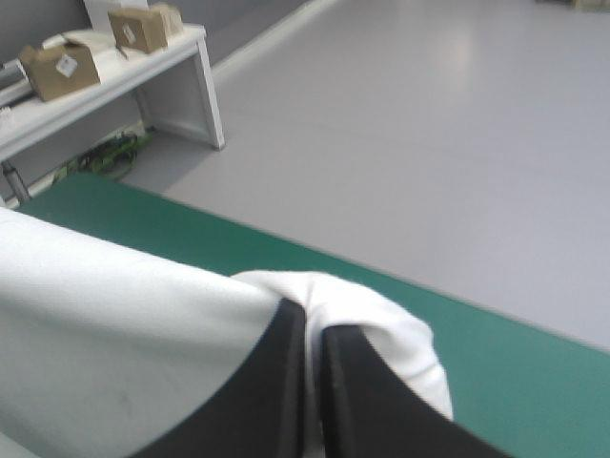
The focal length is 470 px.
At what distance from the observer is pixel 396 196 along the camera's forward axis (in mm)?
1764

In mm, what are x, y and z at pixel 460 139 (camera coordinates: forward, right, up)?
(2034, 675, 288)

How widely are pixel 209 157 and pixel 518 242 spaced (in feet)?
4.370

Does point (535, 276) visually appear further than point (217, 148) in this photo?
No

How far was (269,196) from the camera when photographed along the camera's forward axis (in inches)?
73.42

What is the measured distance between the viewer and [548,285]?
1.333 m

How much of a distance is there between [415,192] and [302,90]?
3.650ft

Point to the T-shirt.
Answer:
[124,323]

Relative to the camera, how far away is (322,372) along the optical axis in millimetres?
99

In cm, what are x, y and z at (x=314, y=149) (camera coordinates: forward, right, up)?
(211.0, 4.5, 25.8)

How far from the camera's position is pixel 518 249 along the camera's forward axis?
1.466 m

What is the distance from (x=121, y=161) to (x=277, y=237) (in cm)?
171.1

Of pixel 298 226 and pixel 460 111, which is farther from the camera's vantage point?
pixel 460 111

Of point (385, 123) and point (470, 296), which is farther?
point (385, 123)

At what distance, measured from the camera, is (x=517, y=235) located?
1.519m

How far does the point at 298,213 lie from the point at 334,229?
0.169 meters

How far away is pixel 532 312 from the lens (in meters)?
1.264

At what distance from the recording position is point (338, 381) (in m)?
0.080
